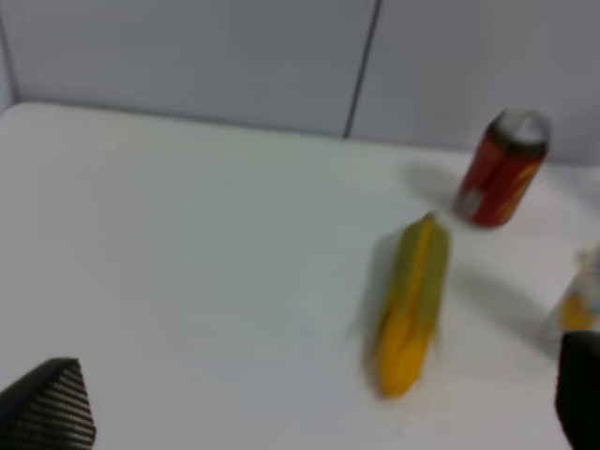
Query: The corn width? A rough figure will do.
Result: Around 4 centimetres, I'd say.
